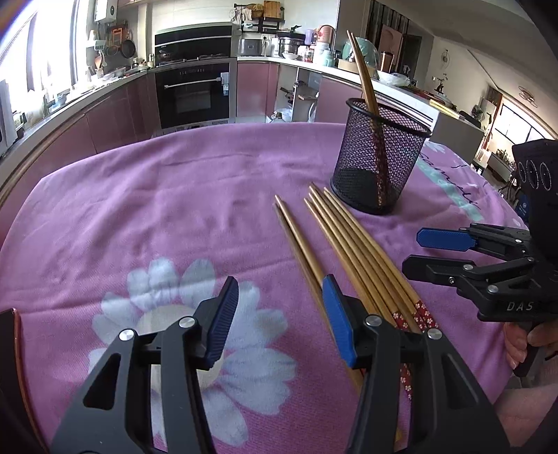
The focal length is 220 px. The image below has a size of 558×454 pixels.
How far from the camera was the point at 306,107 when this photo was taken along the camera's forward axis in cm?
153.7

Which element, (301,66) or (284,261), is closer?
(284,261)

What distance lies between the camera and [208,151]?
251mm

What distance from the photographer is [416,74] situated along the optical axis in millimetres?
2777

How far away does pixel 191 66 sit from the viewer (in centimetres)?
151.6

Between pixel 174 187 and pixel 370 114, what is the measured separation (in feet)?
0.64

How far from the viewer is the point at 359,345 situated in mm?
66

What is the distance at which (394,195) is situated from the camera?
194 millimetres

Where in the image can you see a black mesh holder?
[380, 157]

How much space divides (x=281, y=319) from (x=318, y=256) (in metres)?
0.06

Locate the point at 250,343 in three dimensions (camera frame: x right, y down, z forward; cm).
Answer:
(-1.8, 6.9, 11.1)

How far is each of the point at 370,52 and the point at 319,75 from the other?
48.9 centimetres

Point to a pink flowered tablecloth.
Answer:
(174, 196)

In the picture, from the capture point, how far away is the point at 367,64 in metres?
1.14

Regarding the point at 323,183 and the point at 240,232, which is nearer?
the point at 240,232

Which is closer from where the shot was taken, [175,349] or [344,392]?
[175,349]

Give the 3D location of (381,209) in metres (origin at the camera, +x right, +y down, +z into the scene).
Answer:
(0.101, -0.016, 0.198)

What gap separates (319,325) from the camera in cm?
12.3

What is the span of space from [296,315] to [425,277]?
92mm
